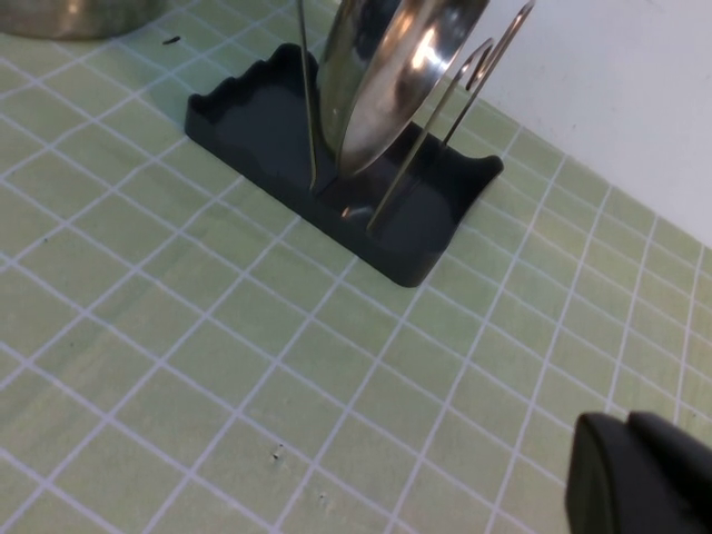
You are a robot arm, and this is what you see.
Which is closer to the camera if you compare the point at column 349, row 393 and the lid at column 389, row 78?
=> The point at column 349, row 393.
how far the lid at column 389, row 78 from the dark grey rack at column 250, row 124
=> 10.9 cm.
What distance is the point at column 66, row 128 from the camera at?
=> 44.0 cm.
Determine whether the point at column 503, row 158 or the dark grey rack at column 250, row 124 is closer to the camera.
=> The dark grey rack at column 250, row 124.
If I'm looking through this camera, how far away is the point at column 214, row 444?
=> 34.6 cm.
